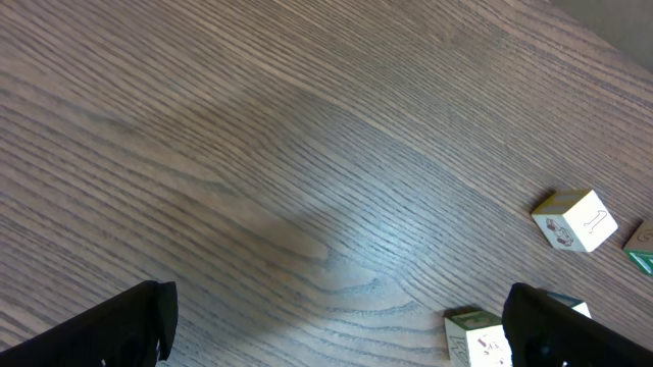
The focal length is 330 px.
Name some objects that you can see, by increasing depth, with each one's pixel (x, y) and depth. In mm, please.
- wooden alphabet block: [474, 338], 196 mm
- wooden alphabet block: [576, 220], 212 mm

